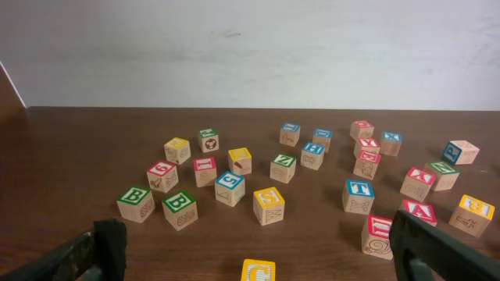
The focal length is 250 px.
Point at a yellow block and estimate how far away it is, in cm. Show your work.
Position in the image: (259, 269)
Endpoints: (242, 270), (275, 270)
Size in the image = 275 - 242 = 33 px
True size ≈ 3.0 cm
Distance = focal length * true size / size in the image = 250 * 3.0 / 33 = 22.7 cm
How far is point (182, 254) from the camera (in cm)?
27.5
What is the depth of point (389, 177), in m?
0.39
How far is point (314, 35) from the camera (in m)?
0.54
